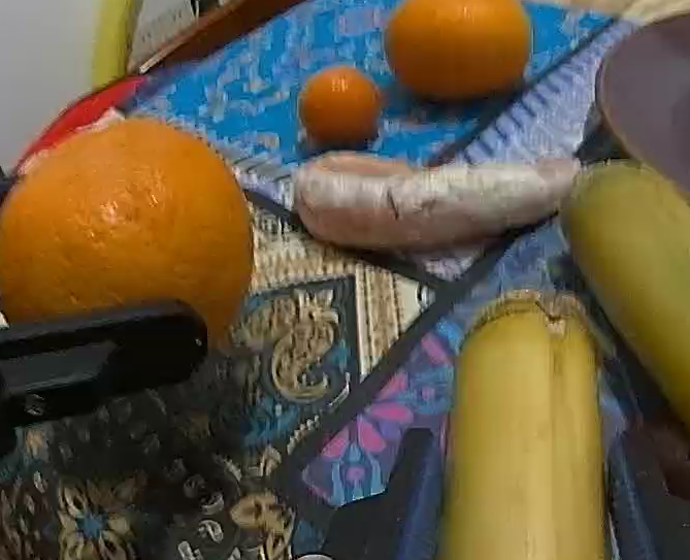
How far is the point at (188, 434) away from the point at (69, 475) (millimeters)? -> I'd say 41 mm.
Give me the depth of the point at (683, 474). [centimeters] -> I'd say 12 cm.
